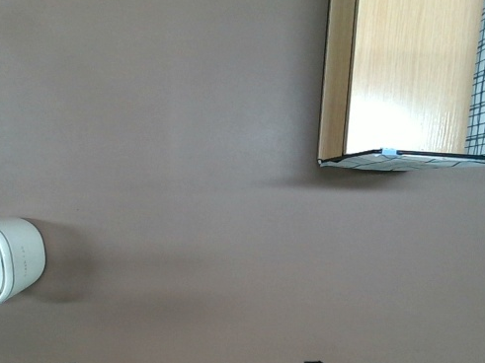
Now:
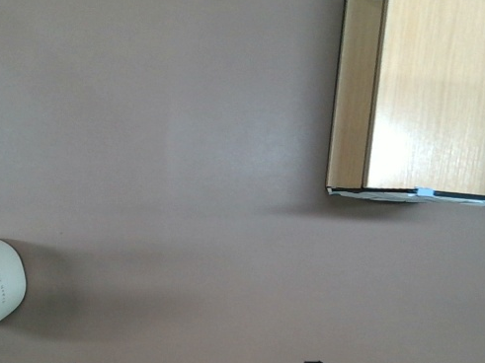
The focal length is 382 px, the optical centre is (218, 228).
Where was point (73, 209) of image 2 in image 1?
[86, 189]
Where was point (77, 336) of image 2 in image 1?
[94, 305]
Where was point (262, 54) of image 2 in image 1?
[253, 39]
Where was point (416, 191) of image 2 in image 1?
[381, 151]
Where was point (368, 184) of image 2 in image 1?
[347, 151]
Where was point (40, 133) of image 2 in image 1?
[54, 121]
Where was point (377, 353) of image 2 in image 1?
[372, 316]
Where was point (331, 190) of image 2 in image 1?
[321, 162]
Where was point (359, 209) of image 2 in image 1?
[349, 180]
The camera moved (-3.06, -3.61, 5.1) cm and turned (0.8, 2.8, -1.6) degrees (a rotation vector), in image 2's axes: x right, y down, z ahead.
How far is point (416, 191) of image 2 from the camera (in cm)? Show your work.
Match in image 1: (381, 151)
Lens distortion: small
With the camera's turn undone = (381, 151) rotated by (-0.8, -2.8, 1.6) degrees = (361, 162)
Shift in x = 361 − 416 = -55 px
Pixels from centre = 361 − 218 = 143 px
Depth = (focal length × move right − pixels from centre × move ahead) / shift = (382 × (-3.06) − 143 × 5.1) / (-55) = (-1168.92 − 729.3) / (-55) = -1898.22 / (-55) = 34.5 cm
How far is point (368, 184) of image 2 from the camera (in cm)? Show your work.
Match in image 1: (347, 151)
Lens distortion: small
With the camera's turn undone = (347, 151) rotated by (-0.8, -2.8, 1.6) degrees = (328, 161)
Shift in x = 328 − 368 = -40 px
Pixels from centre = 328 − 218 = 110 px
Depth = (focal length × move right − pixels from centre × move ahead) / shift = (382 × (-3.06) − 110 × 5.1) / (-40) = (-1168.92 − 561) / (-40) = -1729.92 / (-40) = 43.2 cm
